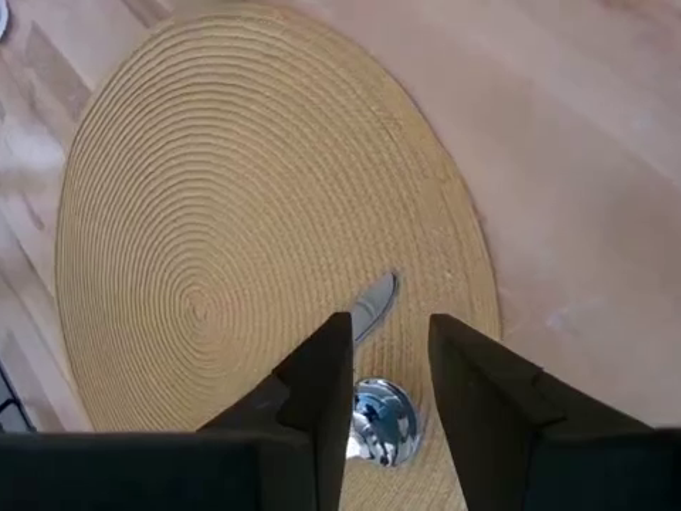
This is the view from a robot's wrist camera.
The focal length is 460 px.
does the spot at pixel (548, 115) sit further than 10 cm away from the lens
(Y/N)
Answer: Y
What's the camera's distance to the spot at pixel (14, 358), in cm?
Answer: 46.4 cm
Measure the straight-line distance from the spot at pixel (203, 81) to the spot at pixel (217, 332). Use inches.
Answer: 6.0 in
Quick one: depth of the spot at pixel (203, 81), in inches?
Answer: 11.0 in
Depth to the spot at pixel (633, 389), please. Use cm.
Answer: 16.8 cm
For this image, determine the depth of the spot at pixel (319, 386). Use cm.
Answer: 7.0 cm
